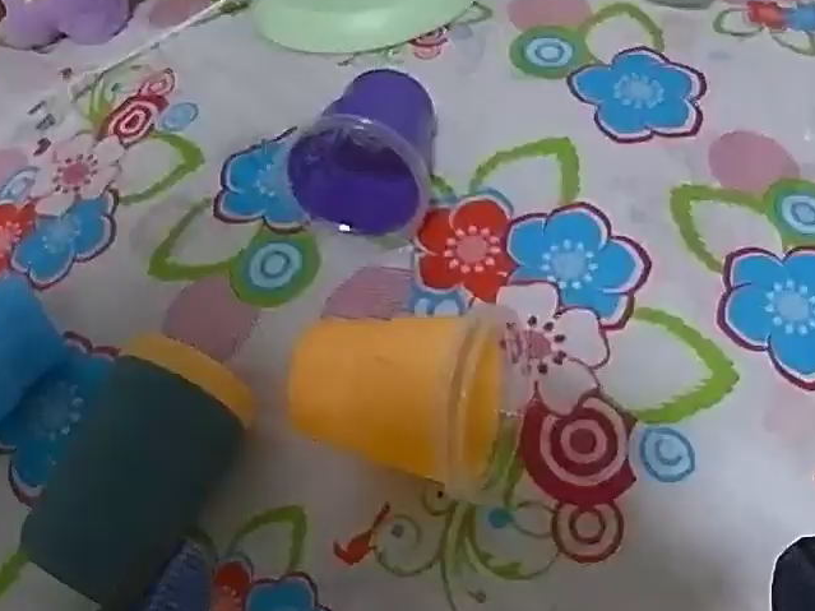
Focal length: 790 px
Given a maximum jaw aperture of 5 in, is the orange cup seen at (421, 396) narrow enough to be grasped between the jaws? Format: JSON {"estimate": true}
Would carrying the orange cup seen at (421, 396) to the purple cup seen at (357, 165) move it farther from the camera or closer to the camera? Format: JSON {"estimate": "farther"}
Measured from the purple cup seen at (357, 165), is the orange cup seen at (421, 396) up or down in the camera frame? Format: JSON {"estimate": "down"}
